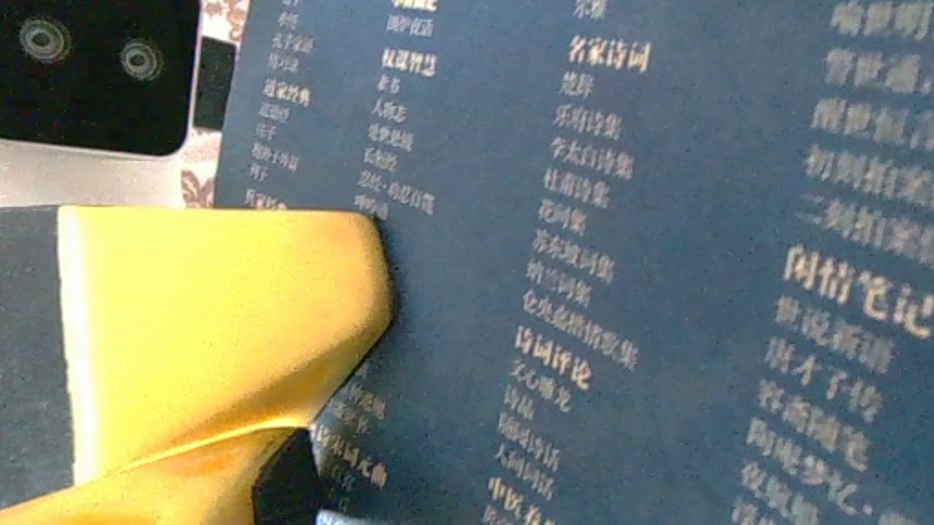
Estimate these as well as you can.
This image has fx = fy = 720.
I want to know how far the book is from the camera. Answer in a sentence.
From where the picture was taken, the book is about 60 millimeters away.
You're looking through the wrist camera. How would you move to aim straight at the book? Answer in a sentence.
The horizontal and vertical correction to target the book is 13 millimeters right and 32 millimeters up.
